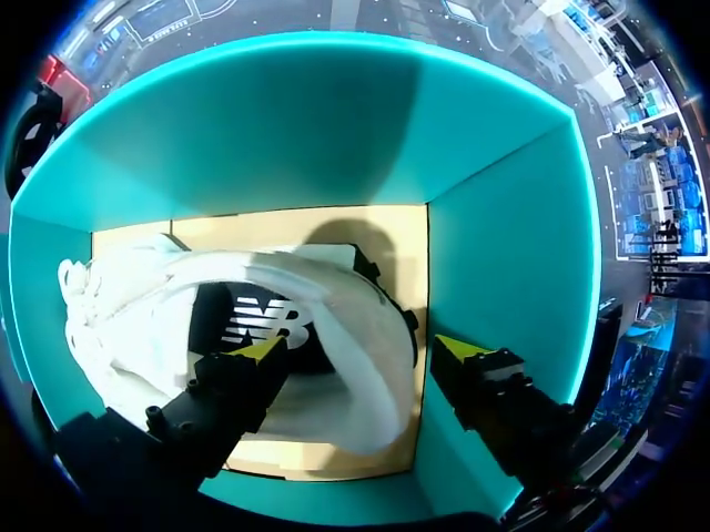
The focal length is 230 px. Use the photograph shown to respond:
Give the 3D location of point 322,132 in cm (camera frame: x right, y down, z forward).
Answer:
(-1.2, -4.0, 6.9)

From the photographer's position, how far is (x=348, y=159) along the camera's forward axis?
0.091m

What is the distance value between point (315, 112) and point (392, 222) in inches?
4.77

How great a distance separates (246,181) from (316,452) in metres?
0.233

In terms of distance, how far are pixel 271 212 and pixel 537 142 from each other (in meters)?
0.164

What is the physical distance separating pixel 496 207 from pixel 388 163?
55 millimetres

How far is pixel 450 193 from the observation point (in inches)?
5.41

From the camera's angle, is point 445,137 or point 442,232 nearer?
point 445,137

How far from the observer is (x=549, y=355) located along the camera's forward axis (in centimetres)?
6.1

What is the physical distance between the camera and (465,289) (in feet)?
0.418

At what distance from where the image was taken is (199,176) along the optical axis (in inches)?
3.33

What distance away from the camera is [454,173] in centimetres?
10.9

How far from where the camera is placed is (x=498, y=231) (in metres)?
0.096

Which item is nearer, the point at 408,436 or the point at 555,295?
the point at 555,295

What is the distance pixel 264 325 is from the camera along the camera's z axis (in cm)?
11.6

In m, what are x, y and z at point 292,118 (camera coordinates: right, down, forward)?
(-0.020, -0.040, 0.059)

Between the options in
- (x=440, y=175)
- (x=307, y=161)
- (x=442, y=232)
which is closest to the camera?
(x=307, y=161)

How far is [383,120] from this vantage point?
0.210 feet

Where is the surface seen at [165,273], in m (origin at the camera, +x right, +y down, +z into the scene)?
(-0.073, 0.007, 0.066)

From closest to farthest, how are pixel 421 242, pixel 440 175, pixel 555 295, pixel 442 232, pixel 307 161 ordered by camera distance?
pixel 555 295, pixel 307 161, pixel 440 175, pixel 442 232, pixel 421 242

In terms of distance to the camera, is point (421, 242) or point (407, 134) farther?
point (421, 242)
